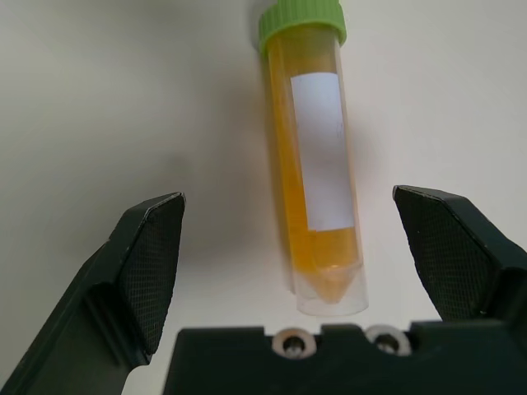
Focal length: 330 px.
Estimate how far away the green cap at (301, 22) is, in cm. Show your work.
True span ≈ 3.4 cm
Edges: (260, 28), (343, 18)
Span in pixels = √((343 - 260)² + (28 - 18)²) = 84 px
Depth = focal length × true span / span in pixels = 330 × 3.4 / 84 = 13.4 cm
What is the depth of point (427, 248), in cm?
8.6
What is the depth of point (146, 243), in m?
0.07
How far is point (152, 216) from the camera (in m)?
0.08
